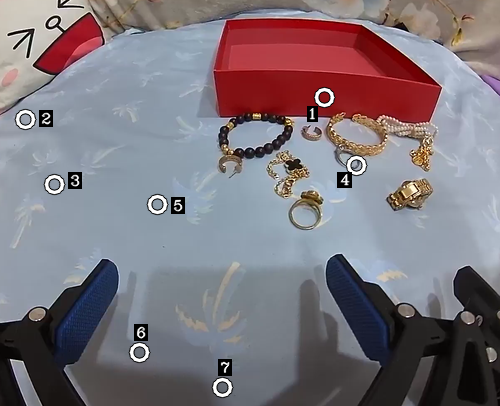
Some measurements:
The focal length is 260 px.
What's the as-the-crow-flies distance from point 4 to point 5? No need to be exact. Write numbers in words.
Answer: one hundred fifty-three millimetres
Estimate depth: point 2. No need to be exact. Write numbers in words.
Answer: two hundred sixty-seven millimetres
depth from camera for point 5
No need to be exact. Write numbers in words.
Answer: one hundred sixty-seven millimetres
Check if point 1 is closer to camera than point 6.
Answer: no
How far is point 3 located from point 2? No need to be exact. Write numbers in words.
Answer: two hundred twenty-eight millimetres
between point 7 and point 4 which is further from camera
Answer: point 4
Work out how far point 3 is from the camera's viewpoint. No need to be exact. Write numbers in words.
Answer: one hundred seventy-seven millimetres
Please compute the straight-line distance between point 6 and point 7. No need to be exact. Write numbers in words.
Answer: forty-five millimetres
